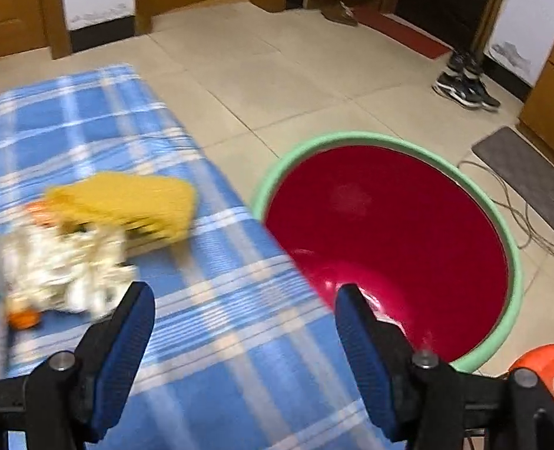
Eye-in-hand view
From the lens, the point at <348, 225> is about 17.1 inches away.
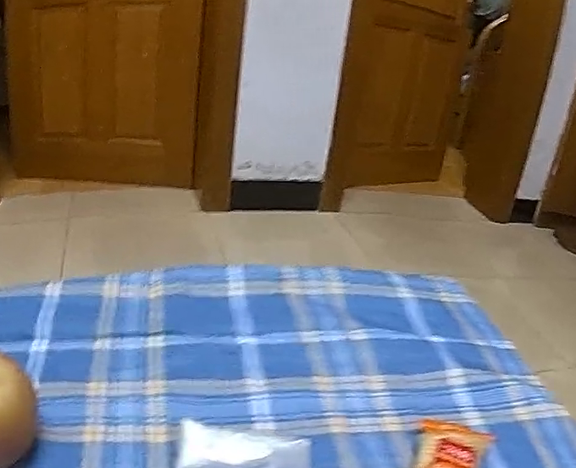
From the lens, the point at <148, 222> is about 70.1 inches away.
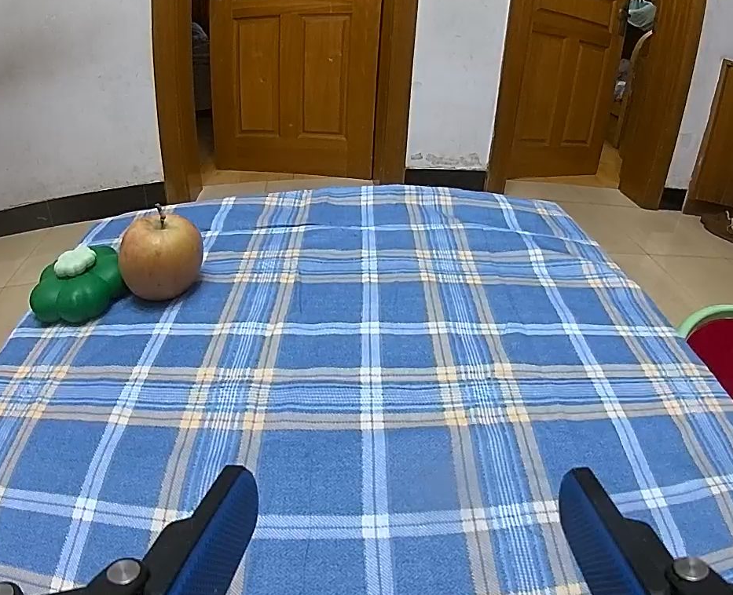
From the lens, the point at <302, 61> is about 75.1 inches away.
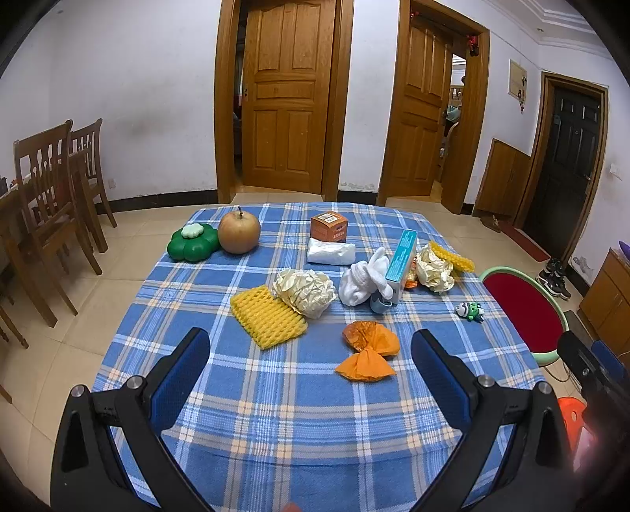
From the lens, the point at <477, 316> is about 10.8 inches away.
